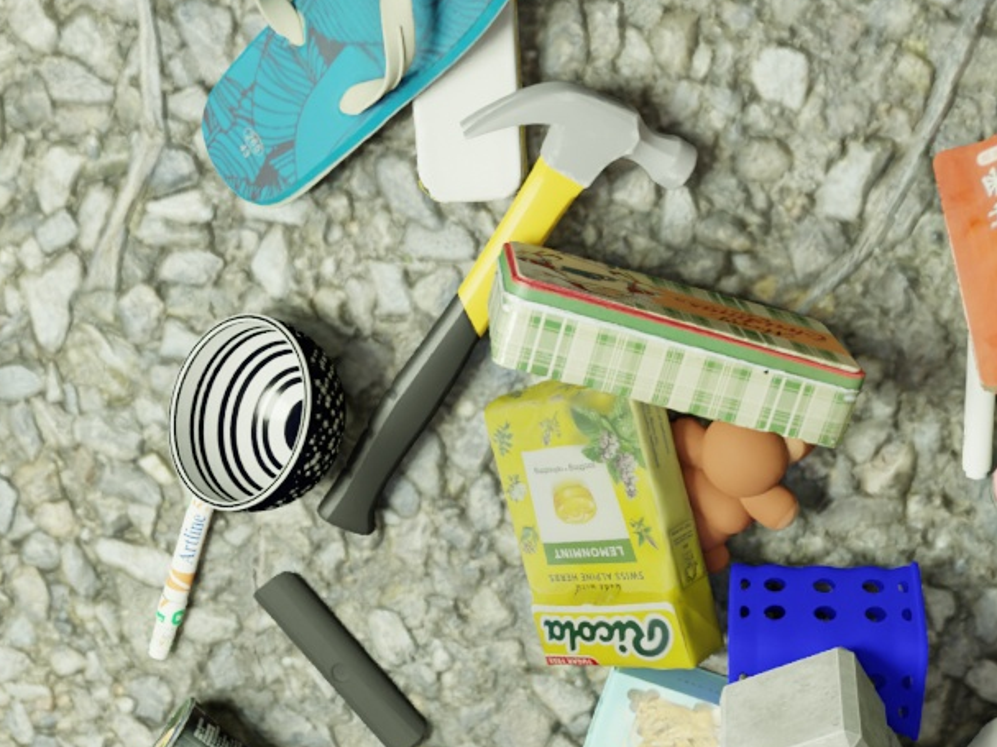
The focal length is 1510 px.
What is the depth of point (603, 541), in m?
0.895
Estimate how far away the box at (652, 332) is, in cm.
84.5
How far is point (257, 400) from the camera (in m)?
0.900
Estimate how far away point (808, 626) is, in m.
0.872
